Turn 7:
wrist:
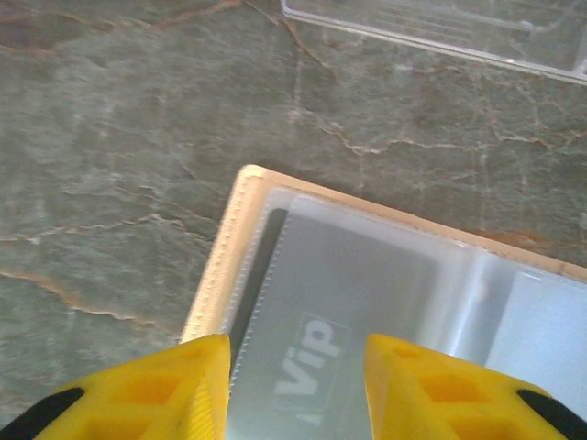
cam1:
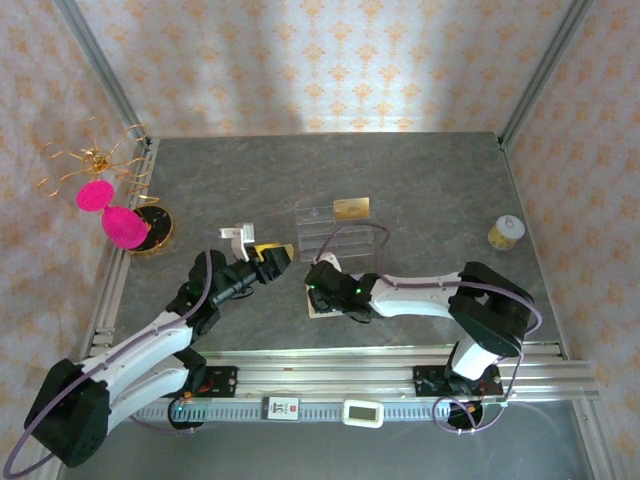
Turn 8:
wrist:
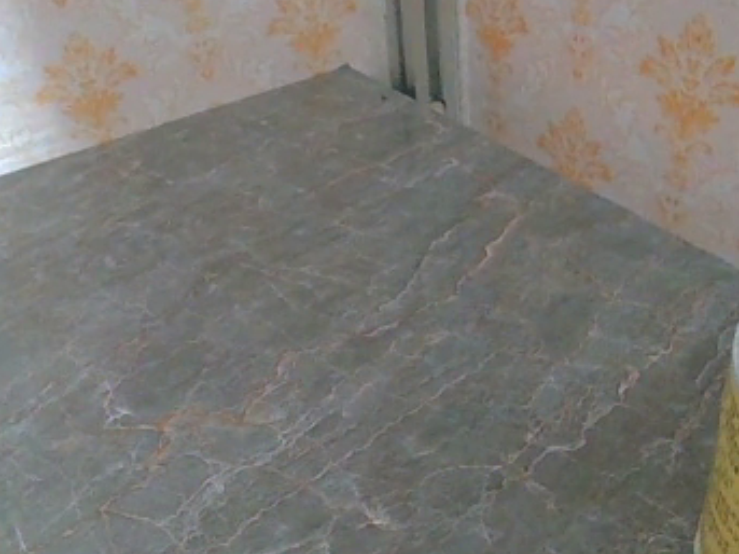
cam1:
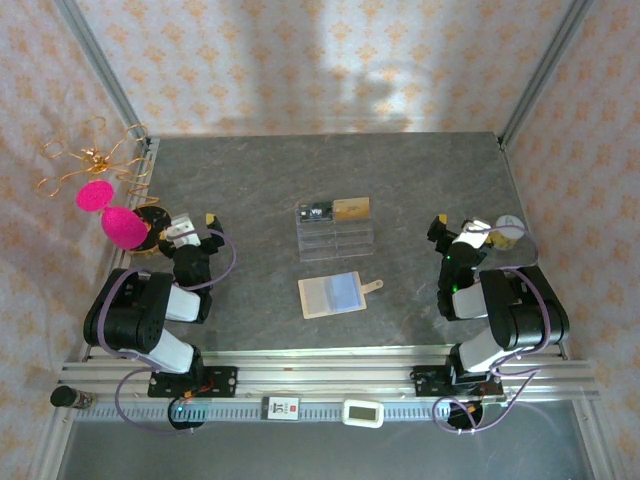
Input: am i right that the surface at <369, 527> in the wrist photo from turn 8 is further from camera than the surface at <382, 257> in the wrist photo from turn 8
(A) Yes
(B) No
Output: B
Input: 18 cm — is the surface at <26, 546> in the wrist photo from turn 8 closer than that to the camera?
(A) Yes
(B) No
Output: B
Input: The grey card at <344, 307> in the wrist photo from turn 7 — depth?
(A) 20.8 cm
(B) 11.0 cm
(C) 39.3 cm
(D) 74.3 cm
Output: B
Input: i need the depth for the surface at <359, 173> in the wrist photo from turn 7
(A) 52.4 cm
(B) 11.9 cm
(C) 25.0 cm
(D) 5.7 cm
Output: B
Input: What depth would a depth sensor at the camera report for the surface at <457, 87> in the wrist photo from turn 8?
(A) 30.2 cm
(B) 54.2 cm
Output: B
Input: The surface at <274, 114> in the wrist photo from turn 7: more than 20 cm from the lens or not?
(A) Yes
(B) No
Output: B
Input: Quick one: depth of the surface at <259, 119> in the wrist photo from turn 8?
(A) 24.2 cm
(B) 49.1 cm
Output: B
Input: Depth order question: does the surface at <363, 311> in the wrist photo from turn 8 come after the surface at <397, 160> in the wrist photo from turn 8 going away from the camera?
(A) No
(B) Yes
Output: A
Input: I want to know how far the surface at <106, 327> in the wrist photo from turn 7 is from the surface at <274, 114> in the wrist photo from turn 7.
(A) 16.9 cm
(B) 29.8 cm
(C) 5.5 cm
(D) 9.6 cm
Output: D
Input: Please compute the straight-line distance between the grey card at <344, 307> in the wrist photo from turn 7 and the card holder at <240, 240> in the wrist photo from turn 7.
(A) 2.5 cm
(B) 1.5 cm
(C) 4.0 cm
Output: C
